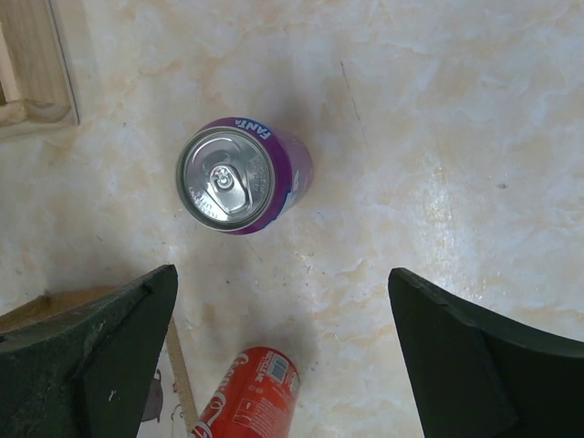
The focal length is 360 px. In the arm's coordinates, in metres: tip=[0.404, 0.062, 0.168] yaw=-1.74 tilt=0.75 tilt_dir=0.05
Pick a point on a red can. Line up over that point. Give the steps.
Red can: pixel (252, 403)
Where the gripper would land: (321, 221)
Offset right in the image ≈ -0.037 m
Offset up in the image ≈ -0.120 m
Image right, in the arm's axes = (cos(yaw), sin(yaw)) = (cos(-1.74), sin(-1.74)) = (-0.168, -0.986)
Image up, in the arm's axes = (-sin(yaw), cos(yaw)) = (0.986, -0.168)
Move = offset right × image right + offset up × image up = -0.037 × (-0.168, -0.986) + (-0.120) × (0.986, -0.168) = (-0.112, 0.057) m
Goal = tip + move = (0.404, 0.062) + (-0.112, 0.057) = (0.292, 0.119) m
Distance to move = √((-0.112)² + 0.057²) = 0.126 m
Lined up already (within 0.02 m)? 0.126 ≥ 0.02, so no
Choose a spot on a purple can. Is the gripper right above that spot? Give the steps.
Purple can: pixel (242, 171)
Where the gripper would land: (321, 221)
Offset right in the image ≈ -0.029 m
Offset up in the image ≈ 0.041 m
Image right, in the arm's axes = (cos(yaw), sin(yaw)) = (cos(-1.74), sin(-1.74)) = (-0.168, -0.986)
Image up, in the arm's axes = (-sin(yaw), cos(yaw)) = (0.986, -0.168)
Move = offset right × image right + offset up × image up = -0.029 × (-0.168, -0.986) + 0.041 × (0.986, -0.168) = (0.045, 0.022) m
Goal = tip + move = (0.404, 0.062) + (0.045, 0.022) = (0.449, 0.084) m
Distance to move = √(0.045² + 0.022²) = 0.050 m
Lined up (within 0.02 m)? 0.050 ≥ 0.02, so no
